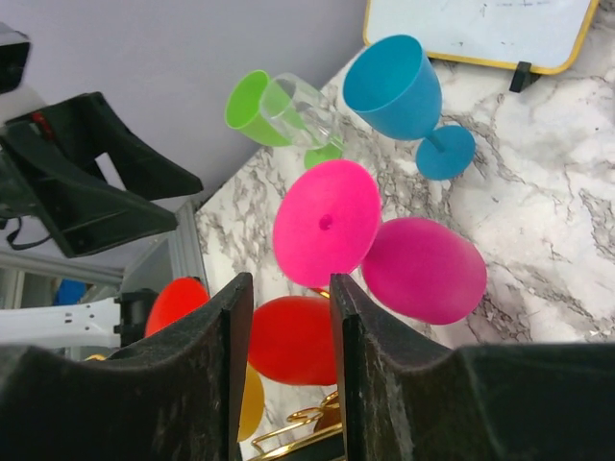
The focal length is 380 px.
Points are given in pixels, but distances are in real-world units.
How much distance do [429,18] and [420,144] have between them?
161 millimetres

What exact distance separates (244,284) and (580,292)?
349 mm

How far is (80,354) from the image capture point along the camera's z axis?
0.843m

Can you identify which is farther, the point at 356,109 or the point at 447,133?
the point at 447,133

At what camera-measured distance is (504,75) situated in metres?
0.449

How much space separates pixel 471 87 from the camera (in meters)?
0.473

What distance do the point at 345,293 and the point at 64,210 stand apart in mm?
248

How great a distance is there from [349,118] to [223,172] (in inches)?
12.46

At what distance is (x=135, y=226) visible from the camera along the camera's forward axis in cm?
28.2

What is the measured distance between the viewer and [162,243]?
852 millimetres

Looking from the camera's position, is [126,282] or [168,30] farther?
[126,282]

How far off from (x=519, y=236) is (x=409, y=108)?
179 mm

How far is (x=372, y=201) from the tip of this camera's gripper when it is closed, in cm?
6.9

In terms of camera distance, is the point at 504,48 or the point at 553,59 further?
the point at 504,48

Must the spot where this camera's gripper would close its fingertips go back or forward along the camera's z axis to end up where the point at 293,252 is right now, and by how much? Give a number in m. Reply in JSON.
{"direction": "forward", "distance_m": 0.072}

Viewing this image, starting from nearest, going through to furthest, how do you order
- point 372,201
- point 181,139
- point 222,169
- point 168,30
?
point 372,201
point 168,30
point 181,139
point 222,169

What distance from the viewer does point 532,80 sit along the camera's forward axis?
0.417m

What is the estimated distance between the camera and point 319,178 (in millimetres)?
225

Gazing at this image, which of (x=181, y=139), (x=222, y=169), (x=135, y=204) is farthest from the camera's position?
(x=222, y=169)

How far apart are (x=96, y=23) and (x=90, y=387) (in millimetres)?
623

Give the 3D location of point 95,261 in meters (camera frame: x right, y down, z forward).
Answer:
(-0.501, 0.069, 0.880)

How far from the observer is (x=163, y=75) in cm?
59.6

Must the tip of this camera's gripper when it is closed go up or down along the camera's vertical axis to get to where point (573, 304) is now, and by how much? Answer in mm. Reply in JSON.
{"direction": "down", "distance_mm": 49}

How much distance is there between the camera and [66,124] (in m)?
0.298

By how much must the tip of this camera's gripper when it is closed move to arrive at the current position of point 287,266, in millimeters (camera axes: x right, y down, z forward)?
(-6, 2, 71)

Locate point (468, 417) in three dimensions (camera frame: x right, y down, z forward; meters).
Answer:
(0.015, 0.017, 0.034)

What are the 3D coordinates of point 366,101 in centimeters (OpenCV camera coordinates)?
(6.0, -13.7, 39.5)
